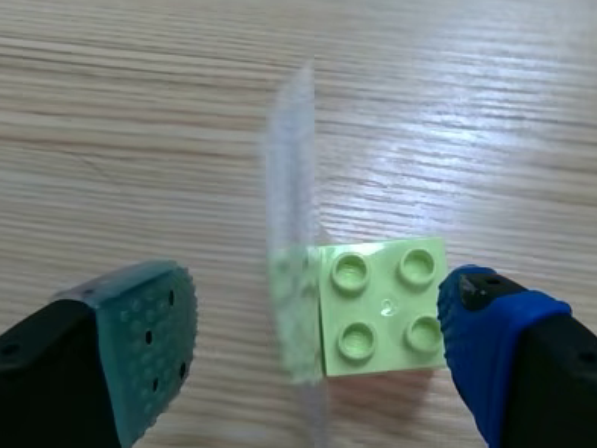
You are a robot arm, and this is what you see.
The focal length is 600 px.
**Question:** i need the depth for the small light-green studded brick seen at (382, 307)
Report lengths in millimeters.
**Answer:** 156

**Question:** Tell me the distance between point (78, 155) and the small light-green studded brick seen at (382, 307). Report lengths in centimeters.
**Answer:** 11.0

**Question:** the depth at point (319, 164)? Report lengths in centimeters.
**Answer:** 19.6

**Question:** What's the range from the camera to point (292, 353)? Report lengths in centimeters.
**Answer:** 17.9

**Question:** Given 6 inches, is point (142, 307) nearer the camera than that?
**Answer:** Yep.

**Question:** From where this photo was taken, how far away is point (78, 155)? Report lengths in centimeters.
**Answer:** 20.0

